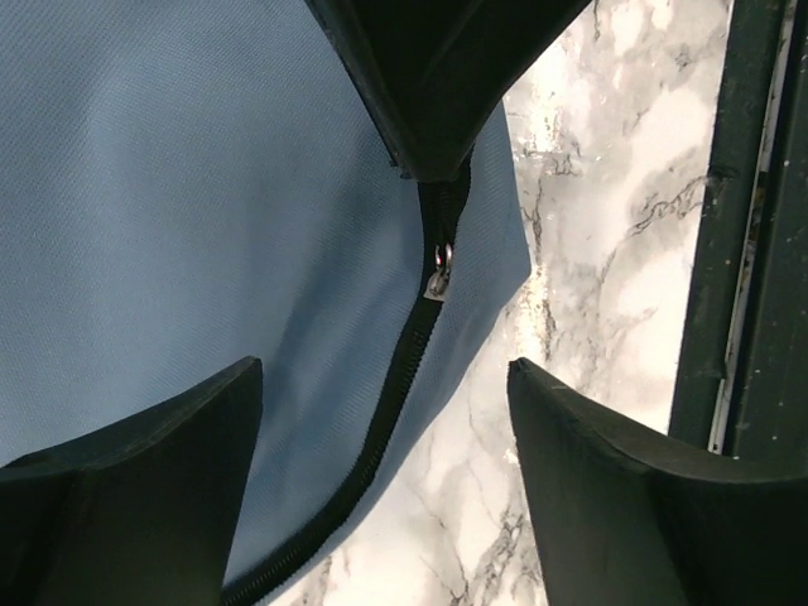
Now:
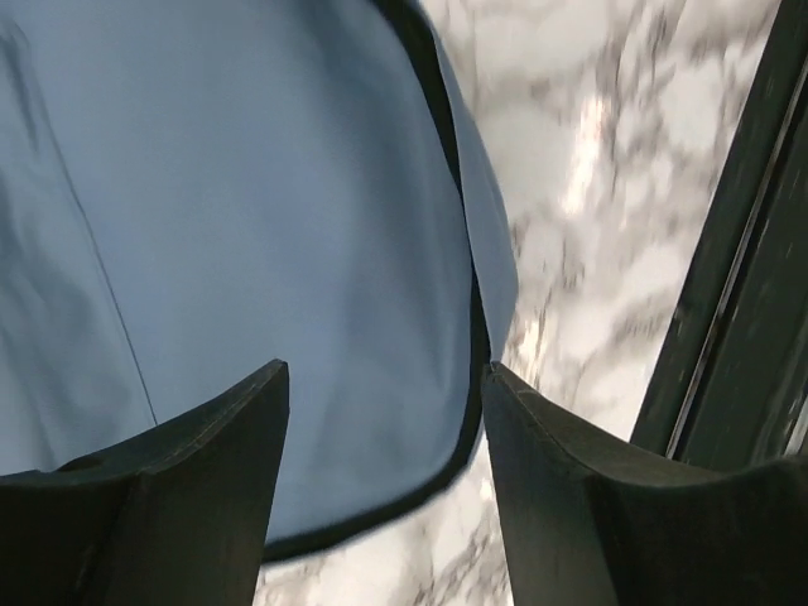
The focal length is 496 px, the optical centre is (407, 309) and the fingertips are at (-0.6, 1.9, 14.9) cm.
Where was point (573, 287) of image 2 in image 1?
[568, 169]
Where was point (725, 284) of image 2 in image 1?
[763, 128]
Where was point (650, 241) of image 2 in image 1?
[659, 89]
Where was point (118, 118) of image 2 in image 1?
out of view
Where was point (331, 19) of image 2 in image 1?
out of view
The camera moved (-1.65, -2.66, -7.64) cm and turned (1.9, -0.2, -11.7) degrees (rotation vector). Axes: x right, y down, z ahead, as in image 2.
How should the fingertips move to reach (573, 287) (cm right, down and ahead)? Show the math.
In image 1: (568, 169)
Lens distortion: small
Without the rotation = (568, 169) rotated by (-1.9, 0.2, 11.7) degrees = (592, 222)
Parallax in y = 222 - 287 = -65 px
Pixels from centre = 222 - 309 = -87 px
Depth = (focal length · move down - pixels from centre · move ahead) / parallax = (496 · (-2.66) - (-87) · (-7.64)) / (-65) = (-1319.36 - 664.68) / (-65) = -1984.04 / (-65) = 30.5 cm
Right of the camera = (x - centre x) · depth / focal length = (573 - 407) · 30.5 / 496 = 10.2 cm
Down from the camera = (y - centre y) · depth / focal length = (287 - 309) · 30.5 / 496 = -1.4 cm
From the fingertips = (right, down, depth) - fingertips = (10.2, -1.4, 30.5) - (-0.6, 1.9, 14.9) = (10.8, -3.3, 15.6) cm
Between the fingers? no
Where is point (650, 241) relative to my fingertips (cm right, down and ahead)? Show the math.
In image 1: (659, 89)
Lens distortion: small
Without the rotation = (659, 89) rotated by (-1.9, 0.2, 11.7) degrees = (695, 163)
Parallax in y = 163 - 241 = -78 px
Pixels from centre = 163 - 309 = -146 px
Depth = (focal length · move down - pixels from centre · move ahead) / parallax = (496 · (-2.66) - (-146) · (-7.64)) / (-78) = (-1319.36 - 1115.44) / (-78) = -2434.8 / (-78) = 31.2 cm
Right of the camera ≈ 15.5 cm
Down from the camera ≈ -4.3 cm
From the fingertips = (right, down, depth) - fingertips = (15.5, -4.3, 31.2) - (-0.6, 1.9, 14.9) = (16.1, -6.2, 16.3) cm
Between the fingers? no
